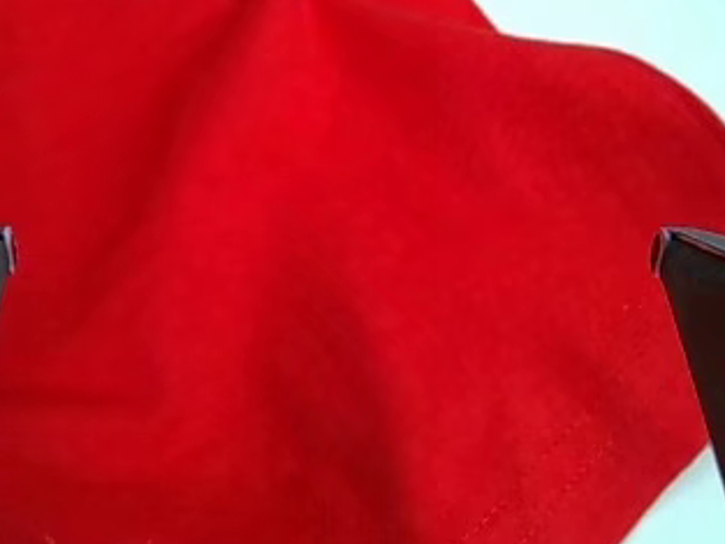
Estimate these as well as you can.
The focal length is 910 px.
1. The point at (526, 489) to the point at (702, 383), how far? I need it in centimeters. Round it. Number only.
6
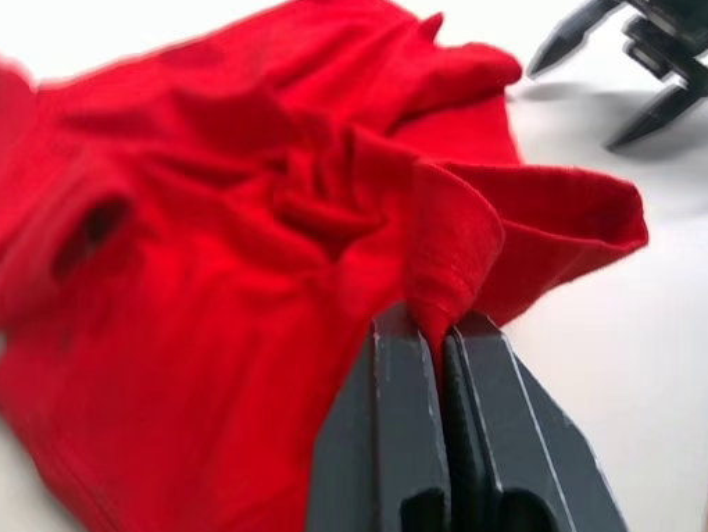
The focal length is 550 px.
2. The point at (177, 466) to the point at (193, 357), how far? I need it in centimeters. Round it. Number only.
3
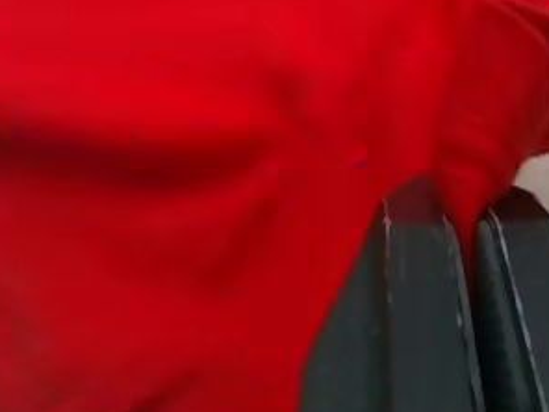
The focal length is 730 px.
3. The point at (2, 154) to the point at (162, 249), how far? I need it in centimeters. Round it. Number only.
6
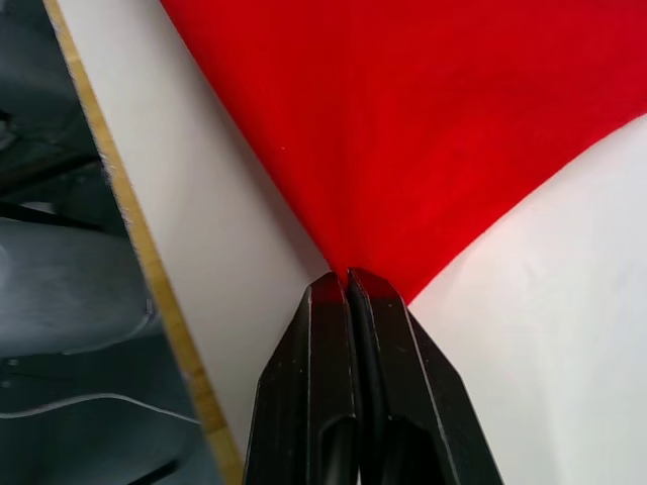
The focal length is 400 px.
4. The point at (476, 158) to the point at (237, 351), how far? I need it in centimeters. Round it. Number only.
8
